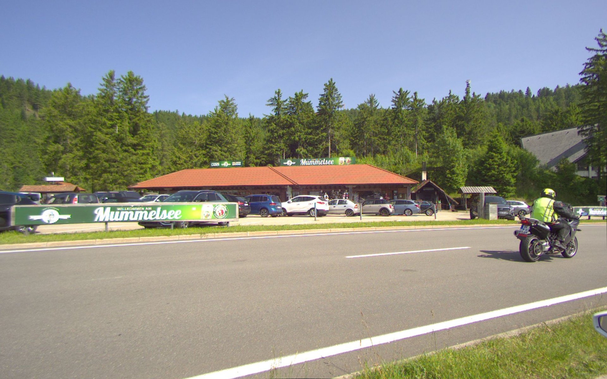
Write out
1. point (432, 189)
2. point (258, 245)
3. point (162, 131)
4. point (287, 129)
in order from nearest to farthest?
1. point (258, 245)
2. point (432, 189)
3. point (287, 129)
4. point (162, 131)

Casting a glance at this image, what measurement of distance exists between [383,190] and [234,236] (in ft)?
112

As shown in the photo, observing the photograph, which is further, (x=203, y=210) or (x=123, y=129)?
(x=123, y=129)

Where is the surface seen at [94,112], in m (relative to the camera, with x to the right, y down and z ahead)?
(-32.11, -11.57, 47.25)

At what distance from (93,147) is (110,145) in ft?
18.3

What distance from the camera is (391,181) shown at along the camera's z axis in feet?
126

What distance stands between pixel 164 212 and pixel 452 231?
1011cm

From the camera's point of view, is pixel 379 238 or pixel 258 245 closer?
pixel 258 245

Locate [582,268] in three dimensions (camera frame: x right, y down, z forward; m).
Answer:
(5.65, 1.51, 6.36)

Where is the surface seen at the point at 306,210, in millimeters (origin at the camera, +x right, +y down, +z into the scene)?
(70, 1360, 24138)

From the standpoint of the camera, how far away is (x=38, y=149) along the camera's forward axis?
163ft

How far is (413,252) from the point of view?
7.47 m

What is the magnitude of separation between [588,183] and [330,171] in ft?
105

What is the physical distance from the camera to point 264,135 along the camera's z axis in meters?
70.2

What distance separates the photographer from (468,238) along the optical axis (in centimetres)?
991

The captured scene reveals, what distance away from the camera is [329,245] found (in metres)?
8.25

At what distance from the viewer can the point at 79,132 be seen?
49.5m

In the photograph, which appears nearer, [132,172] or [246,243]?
[246,243]

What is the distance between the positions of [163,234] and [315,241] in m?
4.34

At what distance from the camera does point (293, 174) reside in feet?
140

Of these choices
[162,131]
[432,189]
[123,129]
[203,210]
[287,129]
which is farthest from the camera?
[162,131]

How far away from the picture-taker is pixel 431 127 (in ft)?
252

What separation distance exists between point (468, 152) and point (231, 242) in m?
43.0
